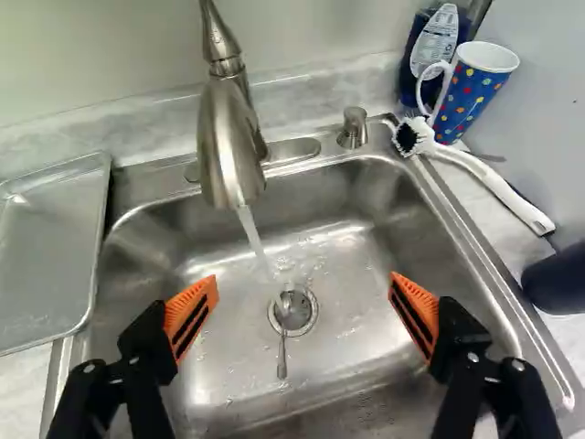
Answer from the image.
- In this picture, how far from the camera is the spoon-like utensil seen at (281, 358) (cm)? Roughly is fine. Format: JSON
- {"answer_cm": 45}
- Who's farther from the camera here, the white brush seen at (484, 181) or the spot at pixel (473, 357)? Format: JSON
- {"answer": "white brush seen at (484, 181)"}
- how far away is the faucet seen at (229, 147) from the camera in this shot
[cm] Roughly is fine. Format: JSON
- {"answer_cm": 16}
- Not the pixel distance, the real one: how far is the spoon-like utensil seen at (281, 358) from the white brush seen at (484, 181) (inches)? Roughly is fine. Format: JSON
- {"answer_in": 20}
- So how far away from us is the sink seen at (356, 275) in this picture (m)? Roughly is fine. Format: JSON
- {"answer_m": 0.52}
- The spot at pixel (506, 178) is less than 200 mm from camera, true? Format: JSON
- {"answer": false}
